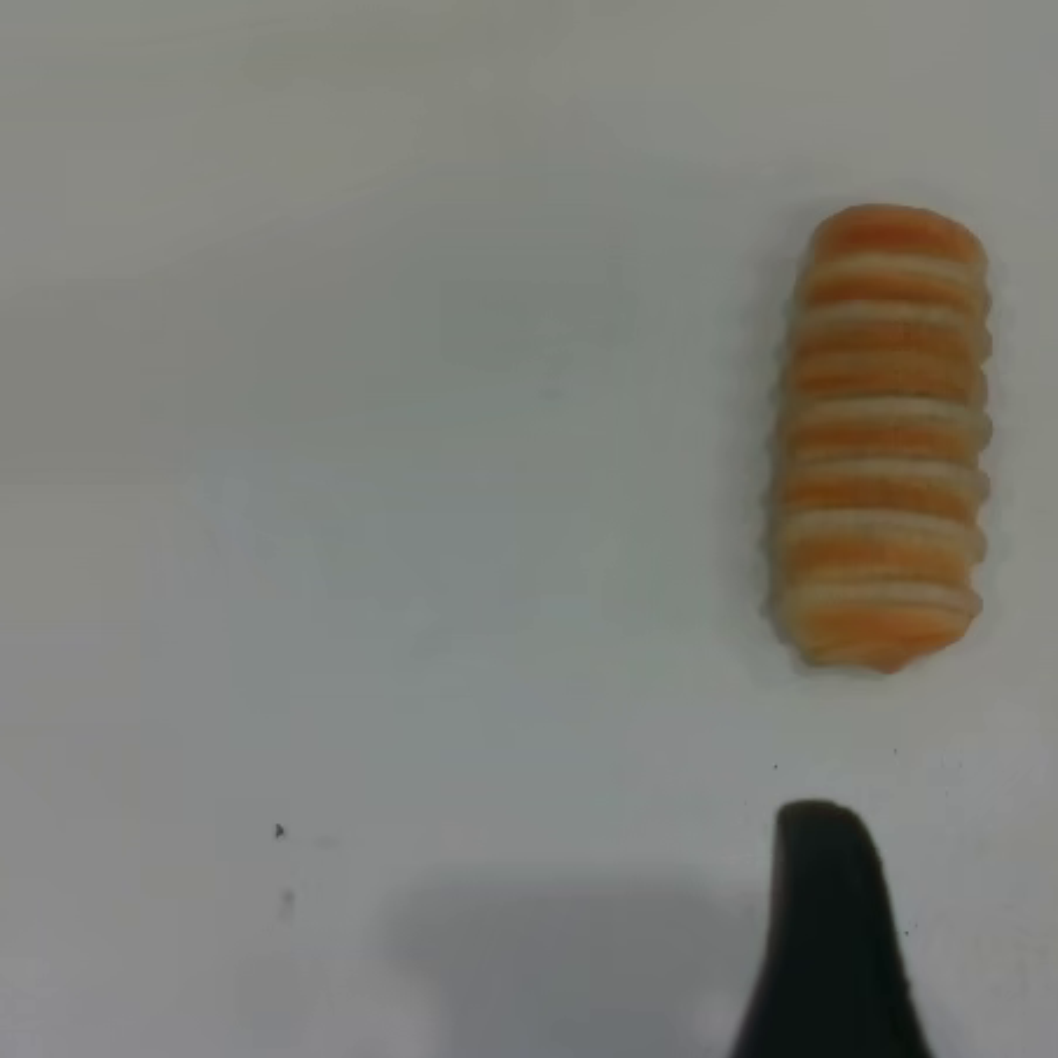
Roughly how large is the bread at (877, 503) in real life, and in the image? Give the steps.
True size ≈ 14.6 cm
Endpoints: (866, 667), (898, 207)
Size in pixels = √((898 − 866)² + (667 − 207)²) = 461 px
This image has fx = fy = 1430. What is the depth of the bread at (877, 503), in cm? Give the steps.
Distance = focal length × true size ÷ size in pixels = 1430 × 14.6 ÷ 461 = 45.3 cm
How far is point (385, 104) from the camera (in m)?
0.506
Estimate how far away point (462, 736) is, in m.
0.450
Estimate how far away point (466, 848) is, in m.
0.441
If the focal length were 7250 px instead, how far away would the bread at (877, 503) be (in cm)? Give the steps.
Distance = focal length × true size ÷ size in pixels = 7250 × 14.6 ÷ 461 = 229.6 cm
